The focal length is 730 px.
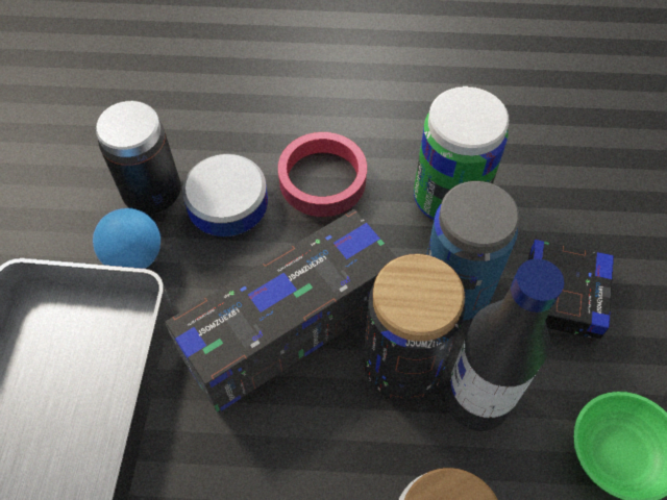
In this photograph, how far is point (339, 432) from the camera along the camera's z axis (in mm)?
646

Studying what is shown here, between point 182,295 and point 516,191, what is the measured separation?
0.36 m

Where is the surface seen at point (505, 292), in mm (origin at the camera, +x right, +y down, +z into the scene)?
(170, 42, 717)

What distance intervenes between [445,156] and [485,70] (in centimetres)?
25.3

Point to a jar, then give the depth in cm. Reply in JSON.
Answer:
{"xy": [139, 156], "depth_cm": 68.2}

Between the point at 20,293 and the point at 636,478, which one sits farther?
the point at 20,293

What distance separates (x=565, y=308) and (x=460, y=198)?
165 mm

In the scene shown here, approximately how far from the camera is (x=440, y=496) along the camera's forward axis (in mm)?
496

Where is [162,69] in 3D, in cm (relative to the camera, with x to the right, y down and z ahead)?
(-20.4, -21.5, 86.7)

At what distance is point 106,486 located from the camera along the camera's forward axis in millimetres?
620

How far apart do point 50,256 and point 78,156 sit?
0.13 m

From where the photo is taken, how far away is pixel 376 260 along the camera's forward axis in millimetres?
648

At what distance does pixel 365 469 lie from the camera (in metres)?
0.63

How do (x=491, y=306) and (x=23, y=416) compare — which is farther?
(x=23, y=416)

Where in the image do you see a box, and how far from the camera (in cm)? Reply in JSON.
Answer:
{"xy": [579, 290], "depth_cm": 68.6}

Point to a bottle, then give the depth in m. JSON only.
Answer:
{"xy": [503, 349], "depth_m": 0.514}

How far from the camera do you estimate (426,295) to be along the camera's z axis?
55.2cm

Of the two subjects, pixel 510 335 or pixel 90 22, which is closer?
pixel 510 335

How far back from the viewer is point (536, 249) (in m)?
0.71

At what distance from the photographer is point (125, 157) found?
680 mm

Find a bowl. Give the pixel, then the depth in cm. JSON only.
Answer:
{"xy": [623, 445], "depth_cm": 63.7}
